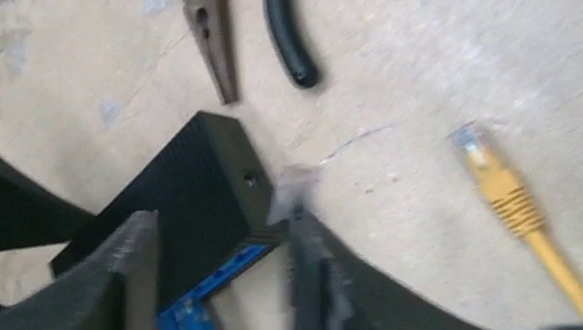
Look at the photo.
Between the spot at pixel column 571, row 130 and the spot at pixel column 77, row 17, the one that lies farther from the camera is the spot at pixel column 77, row 17.
From the spot at pixel column 571, row 130 to the spot at pixel column 311, row 78 it is 10 centimeters.
The segment joining the spot at pixel column 192, row 30 and the spot at pixel column 255, row 115 has a length of 6 centimeters.
Of the spot at pixel column 255, row 115 and the spot at pixel column 519, row 17, the more remote from the camera is the spot at pixel column 255, row 115.
